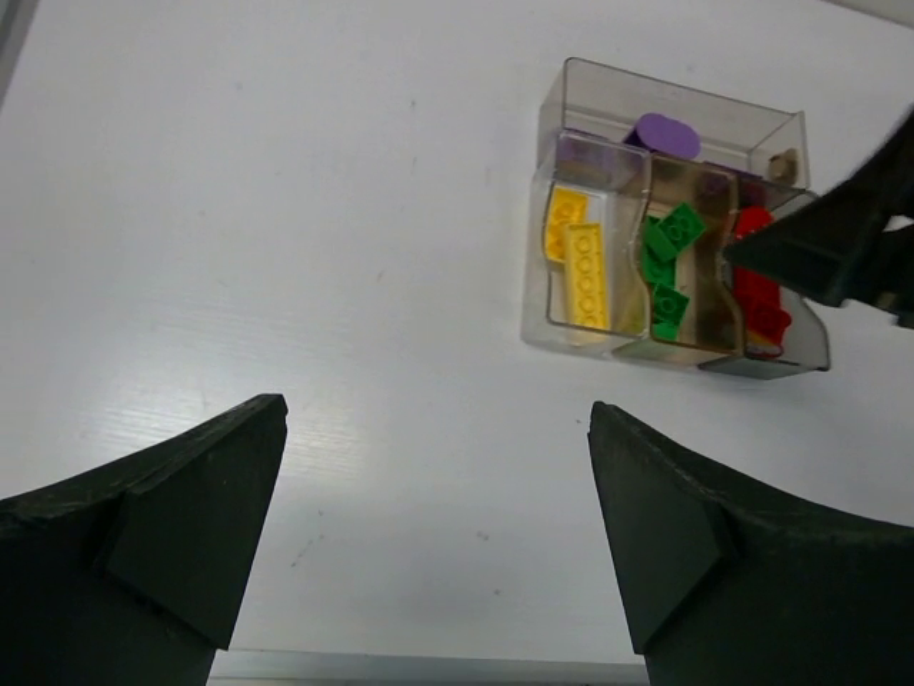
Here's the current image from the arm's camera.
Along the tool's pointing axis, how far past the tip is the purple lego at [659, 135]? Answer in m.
0.375m
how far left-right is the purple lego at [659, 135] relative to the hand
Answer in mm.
180mm to the right
